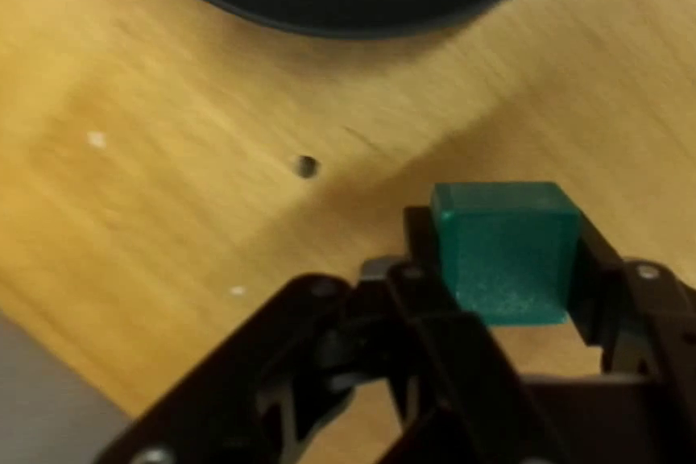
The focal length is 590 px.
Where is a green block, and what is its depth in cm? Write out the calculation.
Location: (511, 258)
Opposite edges: (506, 183), (508, 325)
Size in the image = sqrt((508 - 506)^2 + (325 - 183)^2) = 142 px
Actual size ≈ 3.9 cm
Depth = focal length * actual size / size in the image = 590 * 3.9 / 142 = 16.2 cm
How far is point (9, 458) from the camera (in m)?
0.246
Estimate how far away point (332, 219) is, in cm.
25.0
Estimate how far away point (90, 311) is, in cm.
27.5
